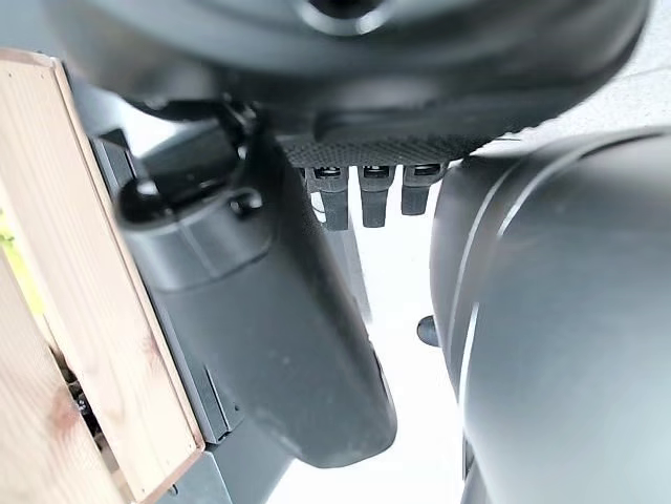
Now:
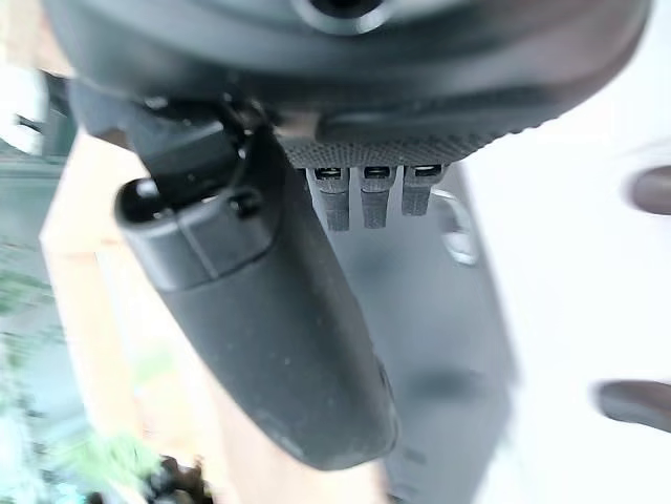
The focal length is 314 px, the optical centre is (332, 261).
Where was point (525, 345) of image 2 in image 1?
[371, 296]
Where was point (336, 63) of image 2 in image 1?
on the gripper
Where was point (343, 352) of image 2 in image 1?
on the gripper
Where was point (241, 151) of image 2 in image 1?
on the gripper
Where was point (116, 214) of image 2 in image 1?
on the gripper
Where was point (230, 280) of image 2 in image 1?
on the gripper
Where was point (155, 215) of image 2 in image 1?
on the gripper
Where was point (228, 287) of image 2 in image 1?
on the gripper
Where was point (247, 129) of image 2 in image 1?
on the gripper
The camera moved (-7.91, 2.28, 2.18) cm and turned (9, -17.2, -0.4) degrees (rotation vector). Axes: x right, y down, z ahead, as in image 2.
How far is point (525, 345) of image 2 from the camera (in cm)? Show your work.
In image 1: (371, 296)
Lens distortion: small
Without the rotation = (371, 296) rotated by (-9, 17.2, 0.4) degrees = (476, 354)
Parallax in x = 476 − 525 = -49 px
Pixels from centre = 476 − 332 = 144 px
Depth = (focal length × move right − pixels from centre × move ahead) ÷ parallax = (314 × (-7.91) − 144 × 2.18) ÷ (-49) = (-2483.74 − 313.92) ÷ (-49) = -2797.66 ÷ (-49) = 57.1 cm
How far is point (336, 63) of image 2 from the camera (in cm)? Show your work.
In image 1: it moves with the camera, so can't triangulate
Depth by eye ≈ 4.5 cm
